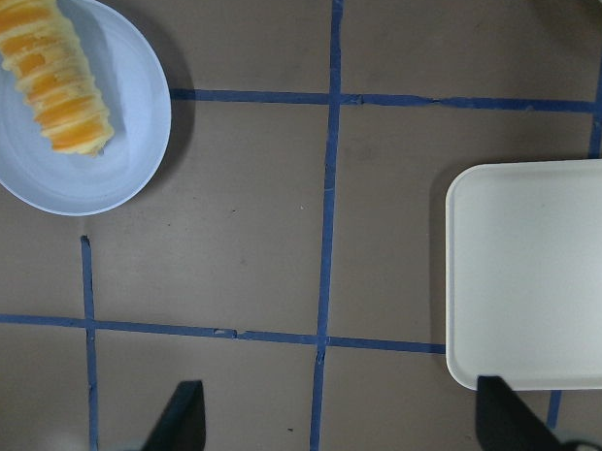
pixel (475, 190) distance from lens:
41.9 cm.
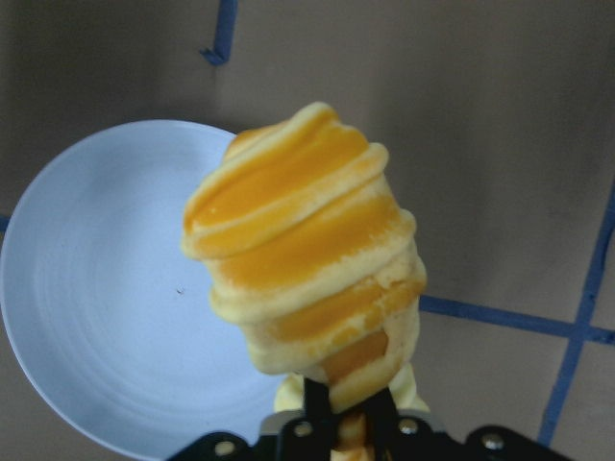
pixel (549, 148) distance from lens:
25.9 cm.
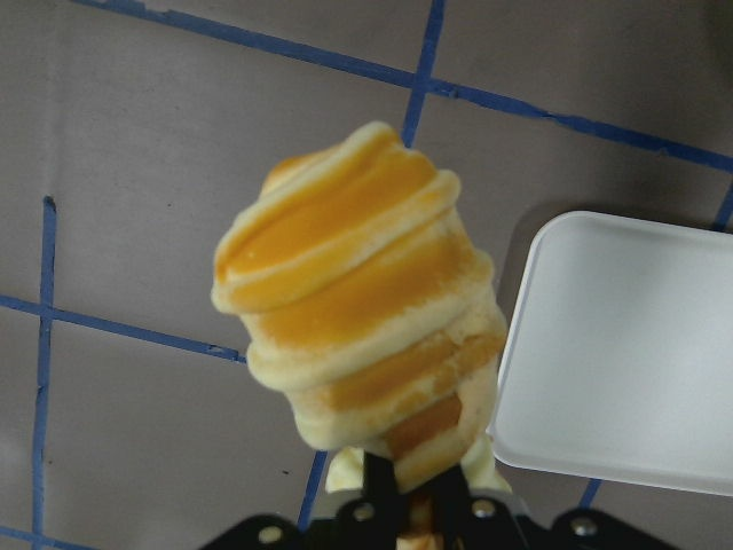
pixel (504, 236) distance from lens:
39.4 cm.
